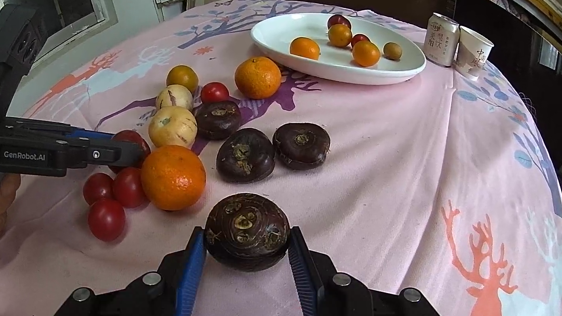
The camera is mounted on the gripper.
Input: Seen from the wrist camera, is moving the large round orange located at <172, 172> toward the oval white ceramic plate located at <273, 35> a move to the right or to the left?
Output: Right.
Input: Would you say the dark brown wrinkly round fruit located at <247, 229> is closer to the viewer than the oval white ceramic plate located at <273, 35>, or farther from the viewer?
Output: Closer.
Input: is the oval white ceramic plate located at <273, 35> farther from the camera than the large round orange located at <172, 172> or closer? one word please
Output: Farther.
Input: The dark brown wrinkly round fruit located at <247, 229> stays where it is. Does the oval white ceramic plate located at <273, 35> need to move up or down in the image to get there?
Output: Down.
